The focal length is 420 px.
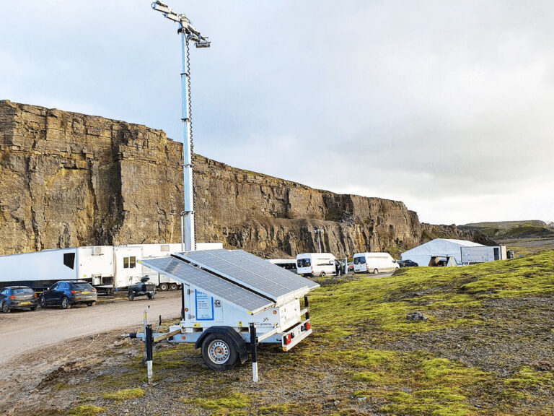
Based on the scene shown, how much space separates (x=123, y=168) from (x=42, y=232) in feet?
52.2

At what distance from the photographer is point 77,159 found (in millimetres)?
65312

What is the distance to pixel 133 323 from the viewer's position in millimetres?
17641

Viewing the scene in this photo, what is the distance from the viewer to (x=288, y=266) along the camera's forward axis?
56562 millimetres

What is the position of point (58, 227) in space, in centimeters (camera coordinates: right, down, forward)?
(-3148, 276, 6050)

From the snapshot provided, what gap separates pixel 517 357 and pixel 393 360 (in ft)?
7.89

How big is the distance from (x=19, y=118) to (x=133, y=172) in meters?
17.7

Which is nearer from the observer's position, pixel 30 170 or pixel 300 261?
pixel 300 261

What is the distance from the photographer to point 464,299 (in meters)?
14.5

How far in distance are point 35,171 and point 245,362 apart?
201 ft

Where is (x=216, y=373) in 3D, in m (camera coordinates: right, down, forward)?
(-1.27, 3.43, 8.72)

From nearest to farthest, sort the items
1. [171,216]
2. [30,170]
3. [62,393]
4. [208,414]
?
1. [208,414]
2. [62,393]
3. [30,170]
4. [171,216]

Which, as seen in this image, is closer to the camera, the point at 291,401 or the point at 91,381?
the point at 291,401

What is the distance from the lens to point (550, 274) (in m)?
16.5

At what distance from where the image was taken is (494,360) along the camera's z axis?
8320 millimetres

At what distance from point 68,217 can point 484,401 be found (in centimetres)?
6496

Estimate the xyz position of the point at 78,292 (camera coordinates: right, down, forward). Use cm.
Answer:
(-1208, 512, 2558)

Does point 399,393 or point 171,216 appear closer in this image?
point 399,393

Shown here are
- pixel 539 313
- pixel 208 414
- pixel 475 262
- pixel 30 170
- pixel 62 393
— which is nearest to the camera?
pixel 208 414

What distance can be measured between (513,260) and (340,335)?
621 inches

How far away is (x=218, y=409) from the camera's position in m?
6.66

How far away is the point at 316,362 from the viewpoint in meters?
9.21

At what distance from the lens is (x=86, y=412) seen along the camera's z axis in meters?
6.87
